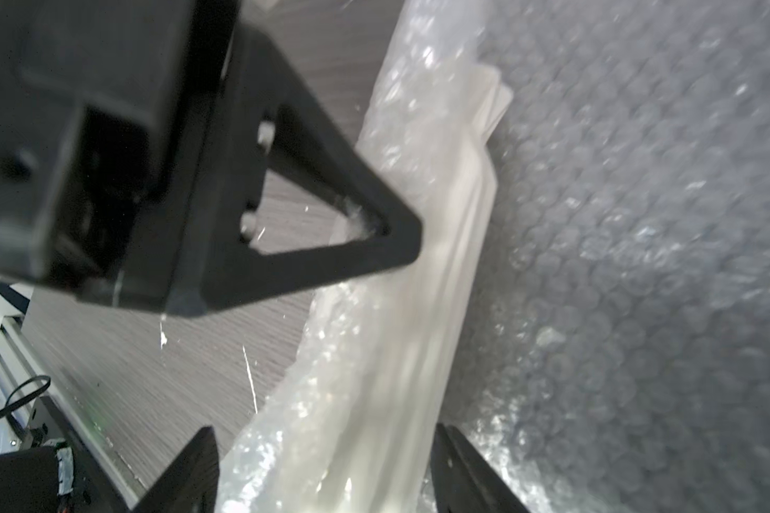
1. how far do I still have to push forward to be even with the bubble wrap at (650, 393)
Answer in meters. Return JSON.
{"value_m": 0.029}
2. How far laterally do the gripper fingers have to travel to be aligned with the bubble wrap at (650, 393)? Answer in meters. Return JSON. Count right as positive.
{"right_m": 0.113}
